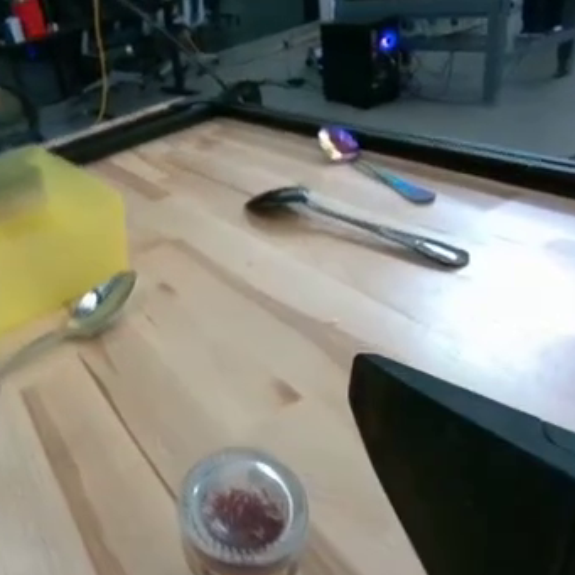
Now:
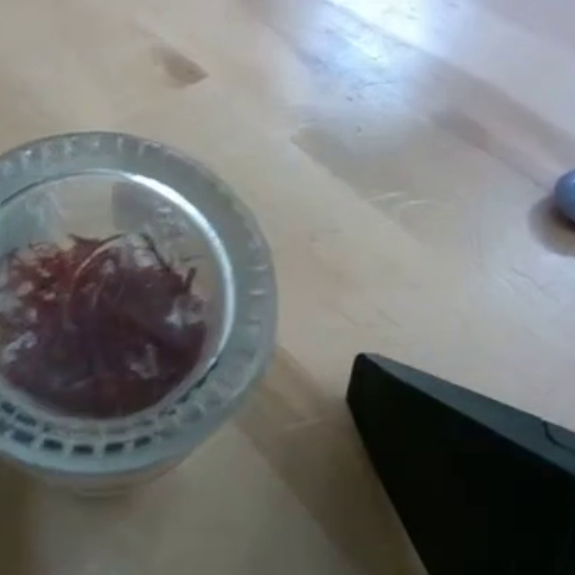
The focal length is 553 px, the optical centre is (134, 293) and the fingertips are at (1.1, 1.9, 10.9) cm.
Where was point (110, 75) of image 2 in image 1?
[246, 397]
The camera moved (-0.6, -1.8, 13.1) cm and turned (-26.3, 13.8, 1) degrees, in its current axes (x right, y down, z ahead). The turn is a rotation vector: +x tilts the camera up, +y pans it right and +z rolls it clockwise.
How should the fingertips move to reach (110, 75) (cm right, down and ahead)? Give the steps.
In image 1: (246, 397)
Lens distortion: small
Without the rotation = (246, 397) rotated by (26.3, -13.8, -1) degrees = (109, 136)
Shift in y = 136 - 75 = 61 px
Pixels from centre = 136 - 293 = -157 px
Depth = (focal length * move down - pixels from centre * move ahead) / shift = (553 * (-1.8) - (-157) * 13.1) / 61 = (-995.4 - (-2056.7)) / 61 = 1061.3 / 61 = 17.4 cm
Right of the camera = (x - centre x) * depth / focal length = (110 - 134) * 17.4 / 553 = -0.8 cm
Down from the camera = (y - centre y) * depth / focal length = (75 - 293) * 17.4 / 553 = -6.9 cm
From the fingertips = (right, down, depth) - fingertips = (-0.8, -6.9, 17.4) - (1.1, 1.9, 10.9) = (-1.9, -8.8, 6.5) cm
Between the fingers? no
